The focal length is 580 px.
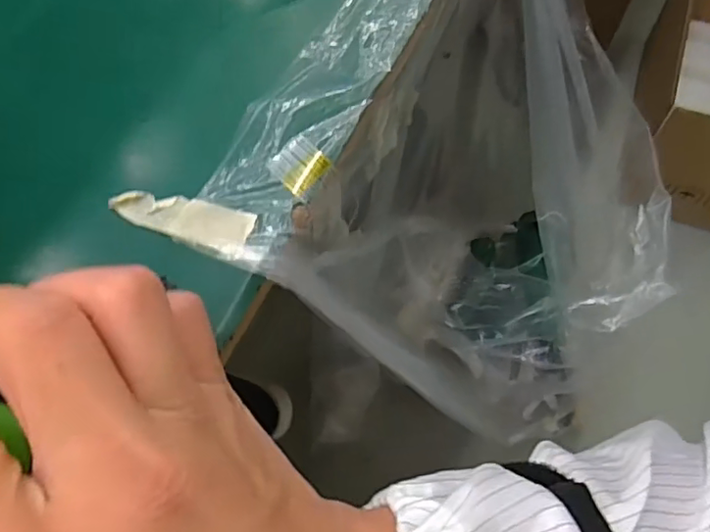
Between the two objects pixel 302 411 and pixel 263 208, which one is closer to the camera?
pixel 263 208

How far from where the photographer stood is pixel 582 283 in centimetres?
54.7

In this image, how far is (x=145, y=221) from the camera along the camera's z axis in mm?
240

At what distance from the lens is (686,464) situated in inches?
9.39

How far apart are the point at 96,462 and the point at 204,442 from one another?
2.7 centimetres

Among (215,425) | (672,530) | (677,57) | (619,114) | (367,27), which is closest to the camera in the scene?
(215,425)

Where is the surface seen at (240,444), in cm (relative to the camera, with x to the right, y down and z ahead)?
(-3.0, 4.8, 16.9)

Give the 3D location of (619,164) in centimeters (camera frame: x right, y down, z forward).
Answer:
(23.1, -8.9, 48.1)

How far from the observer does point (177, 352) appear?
0.159m

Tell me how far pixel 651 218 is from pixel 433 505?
16.36 inches

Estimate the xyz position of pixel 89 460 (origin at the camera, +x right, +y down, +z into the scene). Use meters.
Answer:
(-0.056, 0.040, 0.134)

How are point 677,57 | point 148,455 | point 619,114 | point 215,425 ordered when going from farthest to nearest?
point 677,57 → point 619,114 → point 215,425 → point 148,455

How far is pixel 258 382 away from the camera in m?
0.775

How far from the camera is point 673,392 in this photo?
0.868 m

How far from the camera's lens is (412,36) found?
257 mm

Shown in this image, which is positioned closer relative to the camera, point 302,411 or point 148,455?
point 148,455

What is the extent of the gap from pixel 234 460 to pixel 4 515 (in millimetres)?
50

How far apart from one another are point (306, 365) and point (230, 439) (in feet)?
2.106

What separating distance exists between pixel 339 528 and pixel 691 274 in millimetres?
891

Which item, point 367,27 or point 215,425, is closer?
point 215,425

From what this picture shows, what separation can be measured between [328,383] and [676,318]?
1.794ft

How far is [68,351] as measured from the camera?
0.457 feet

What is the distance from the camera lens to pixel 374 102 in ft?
0.826
